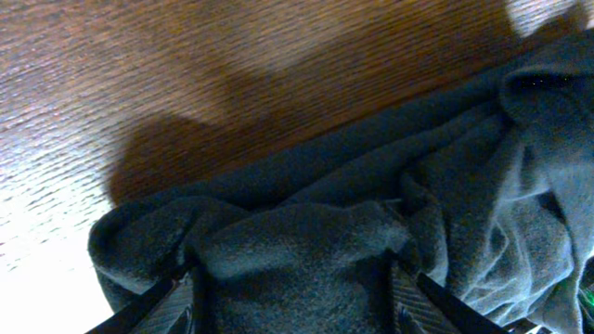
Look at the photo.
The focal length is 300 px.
Vertical fingertip aim correction toward the garment @ (297, 250) (wrist cam): Up.
